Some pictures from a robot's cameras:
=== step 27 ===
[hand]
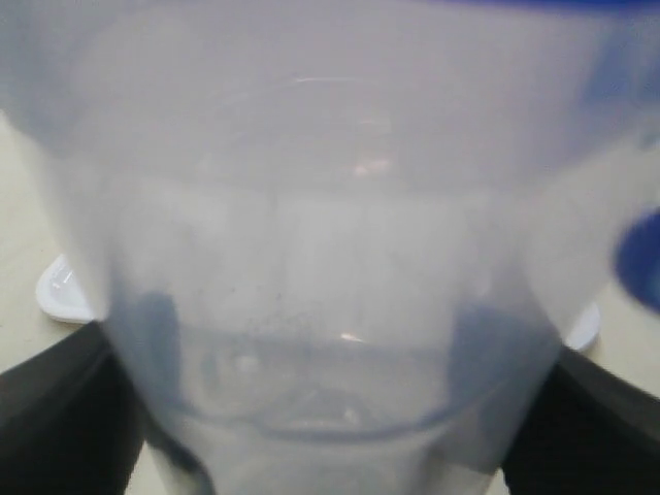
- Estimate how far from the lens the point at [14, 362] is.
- About 222 millimeters
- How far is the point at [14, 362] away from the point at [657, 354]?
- About 266 millimeters
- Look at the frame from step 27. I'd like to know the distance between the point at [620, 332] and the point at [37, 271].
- About 284 millimeters
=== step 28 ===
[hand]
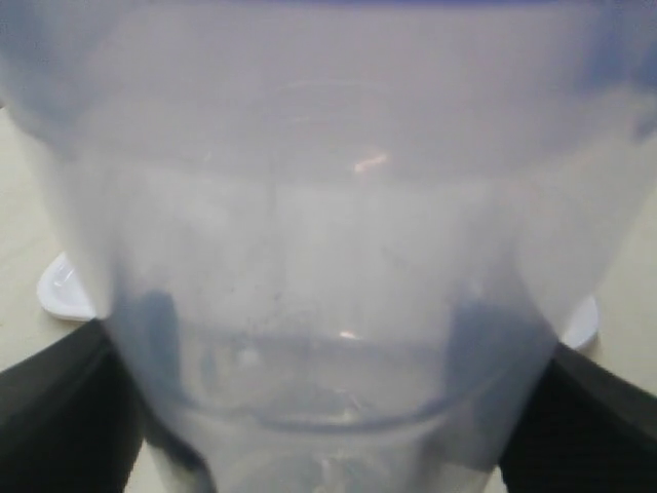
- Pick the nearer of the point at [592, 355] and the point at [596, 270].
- The point at [592, 355]
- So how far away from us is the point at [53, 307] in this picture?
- About 245 millimeters
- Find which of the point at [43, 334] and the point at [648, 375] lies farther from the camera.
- The point at [43, 334]
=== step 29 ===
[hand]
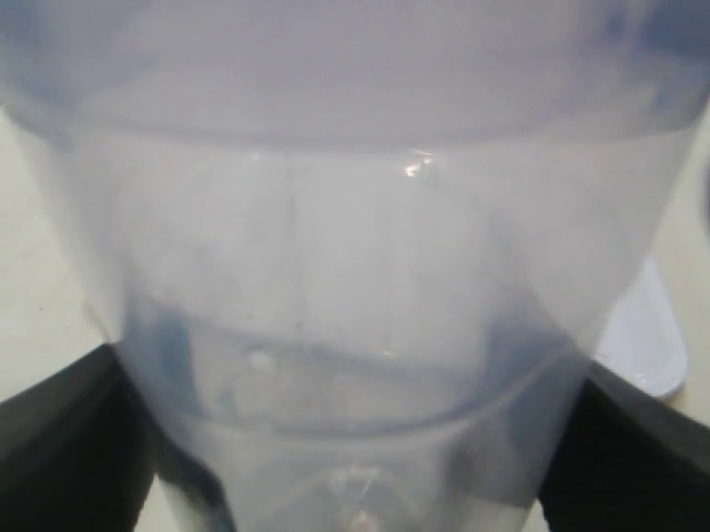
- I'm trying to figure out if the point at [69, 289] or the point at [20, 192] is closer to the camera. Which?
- The point at [69, 289]
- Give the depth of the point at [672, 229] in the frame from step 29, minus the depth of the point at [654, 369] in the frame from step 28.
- 95 millimeters
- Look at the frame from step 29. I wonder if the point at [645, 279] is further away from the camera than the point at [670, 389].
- Yes
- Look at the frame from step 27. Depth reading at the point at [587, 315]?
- About 219 millimeters
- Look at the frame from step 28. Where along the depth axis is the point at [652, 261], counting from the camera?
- About 246 millimeters
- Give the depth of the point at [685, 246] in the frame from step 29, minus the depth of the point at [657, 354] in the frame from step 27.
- 76 millimeters
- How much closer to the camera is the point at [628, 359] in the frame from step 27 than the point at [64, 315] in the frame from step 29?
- 42 millimeters
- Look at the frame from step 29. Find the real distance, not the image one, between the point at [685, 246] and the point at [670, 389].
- About 105 millimeters
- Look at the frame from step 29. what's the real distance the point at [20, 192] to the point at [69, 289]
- About 117 millimeters
